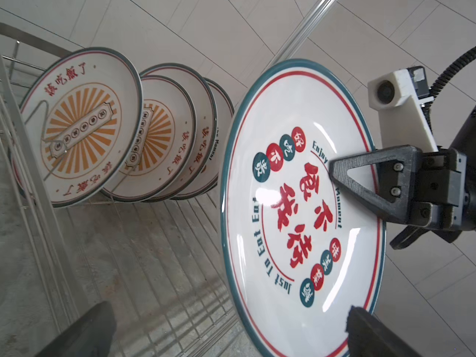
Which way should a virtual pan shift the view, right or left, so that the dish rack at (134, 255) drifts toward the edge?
right

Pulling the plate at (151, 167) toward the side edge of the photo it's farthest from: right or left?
right

